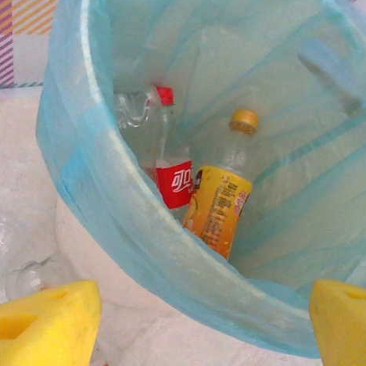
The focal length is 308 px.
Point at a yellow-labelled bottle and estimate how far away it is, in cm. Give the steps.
Position in the image: (220, 206)
Edges: (198, 171), (251, 189)
Apparent size = √((251 − 198)² + (189 − 171)²) = 56 px
Actual size ≈ 5.9 cm
Depth = focal length × actual size ÷ apparent size = 308 × 5.9 ÷ 56 = 32.5 cm
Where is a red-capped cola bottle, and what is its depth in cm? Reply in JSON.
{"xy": [167, 159], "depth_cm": 32.3}
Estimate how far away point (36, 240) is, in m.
0.35
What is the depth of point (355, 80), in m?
0.27
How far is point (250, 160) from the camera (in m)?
0.35
